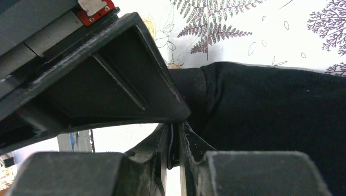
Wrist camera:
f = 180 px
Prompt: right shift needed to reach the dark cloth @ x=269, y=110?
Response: yes

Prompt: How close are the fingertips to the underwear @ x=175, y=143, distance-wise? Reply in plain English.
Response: Looks like 0.018 m.

